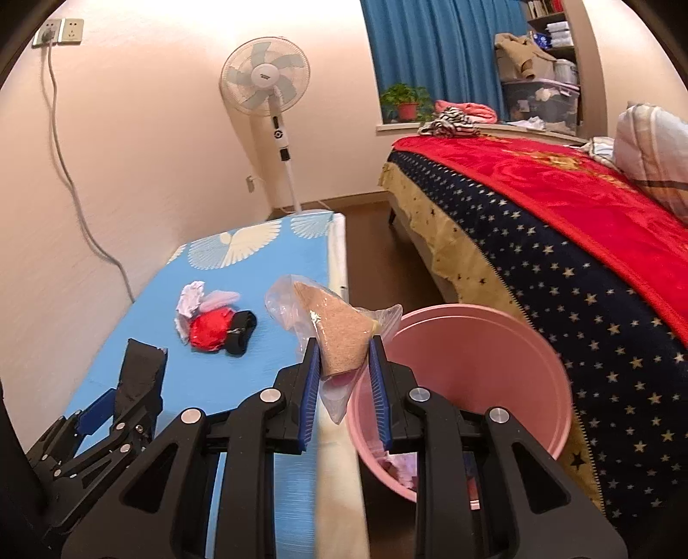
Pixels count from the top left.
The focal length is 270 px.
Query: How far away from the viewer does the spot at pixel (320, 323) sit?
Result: 5.2 inches.
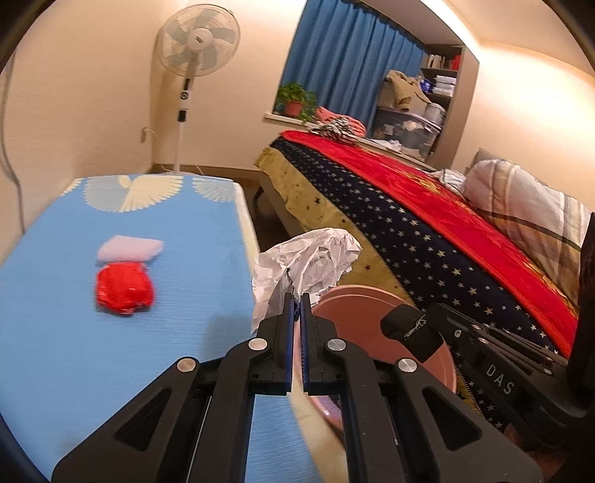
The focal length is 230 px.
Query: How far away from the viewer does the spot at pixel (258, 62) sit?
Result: 44.5 inches.
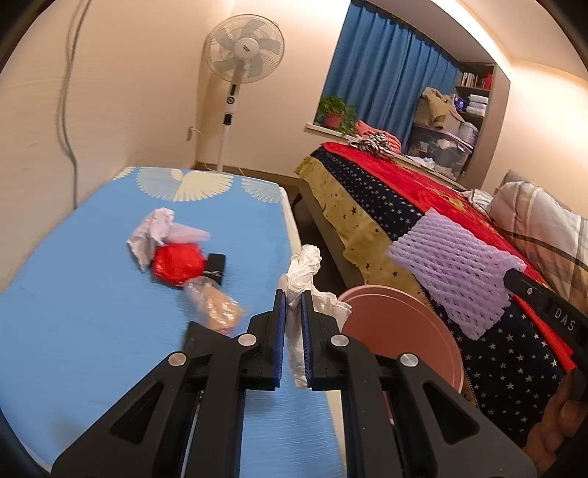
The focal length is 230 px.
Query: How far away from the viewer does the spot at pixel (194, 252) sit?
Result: 11.0 inches.
